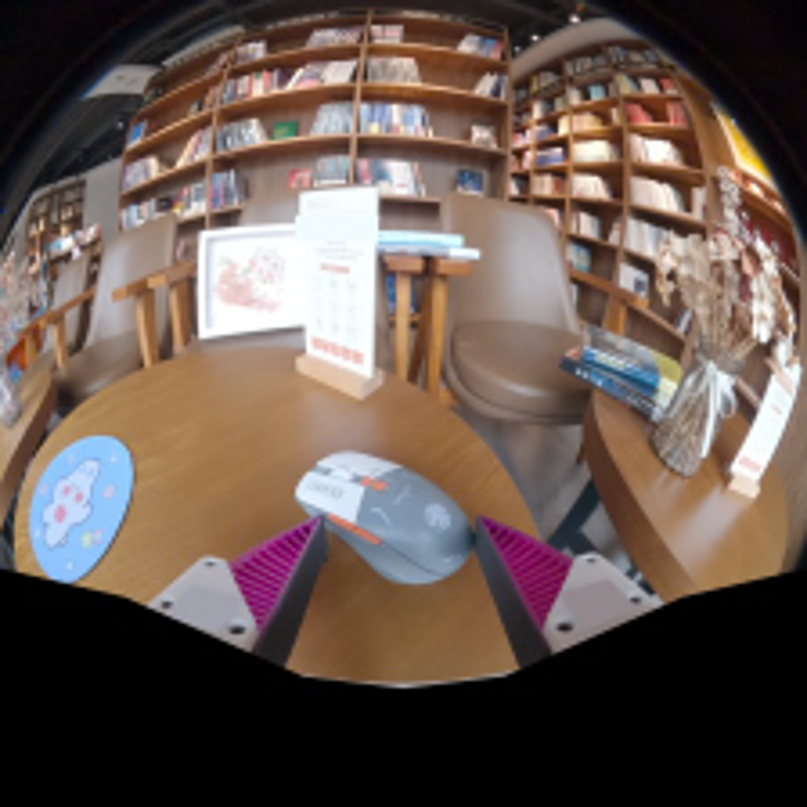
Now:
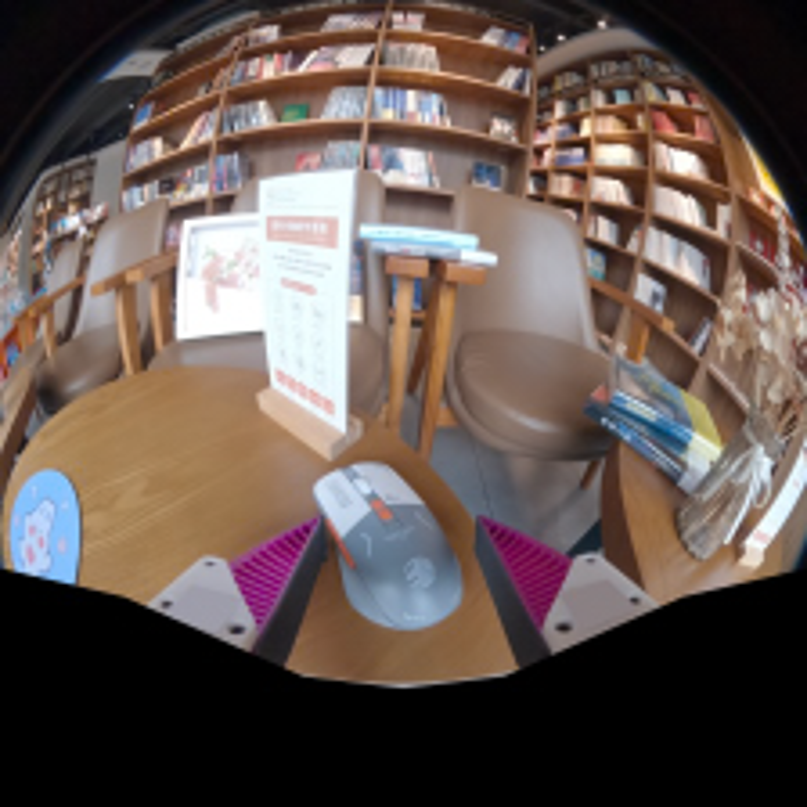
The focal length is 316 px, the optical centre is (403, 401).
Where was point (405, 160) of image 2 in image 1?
[392, 171]
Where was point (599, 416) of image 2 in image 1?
[573, 368]
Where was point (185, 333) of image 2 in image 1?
[206, 332]
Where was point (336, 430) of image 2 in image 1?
[364, 376]
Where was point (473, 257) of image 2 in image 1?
[460, 253]
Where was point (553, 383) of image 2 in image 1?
[538, 359]
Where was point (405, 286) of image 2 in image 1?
[403, 281]
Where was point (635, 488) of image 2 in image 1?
[610, 419]
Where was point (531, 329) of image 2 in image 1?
[517, 318]
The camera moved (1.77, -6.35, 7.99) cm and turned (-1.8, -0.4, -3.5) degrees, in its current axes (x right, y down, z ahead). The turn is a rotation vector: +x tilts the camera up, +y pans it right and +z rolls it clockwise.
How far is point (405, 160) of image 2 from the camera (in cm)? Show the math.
Same point in image 1: (392, 171)
Lens distortion: too large to triangulate
Depth by eye: about 124.8 cm
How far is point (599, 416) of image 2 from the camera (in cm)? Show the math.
Same point in image 1: (573, 368)
Lens distortion: too large to triangulate
Depth by eye: about 32.9 cm
